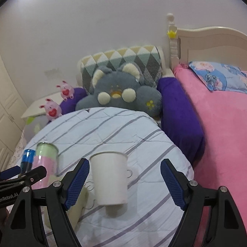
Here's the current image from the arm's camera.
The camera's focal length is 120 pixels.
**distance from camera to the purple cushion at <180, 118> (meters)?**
about 0.488 meters

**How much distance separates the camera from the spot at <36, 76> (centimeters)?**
about 112.8 centimeters

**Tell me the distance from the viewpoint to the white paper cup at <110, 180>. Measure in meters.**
about 0.161 meters

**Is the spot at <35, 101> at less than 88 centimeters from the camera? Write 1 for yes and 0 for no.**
0

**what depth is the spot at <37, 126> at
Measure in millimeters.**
about 934 millimeters

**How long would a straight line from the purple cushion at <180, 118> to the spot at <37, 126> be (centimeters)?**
about 118.6 centimeters

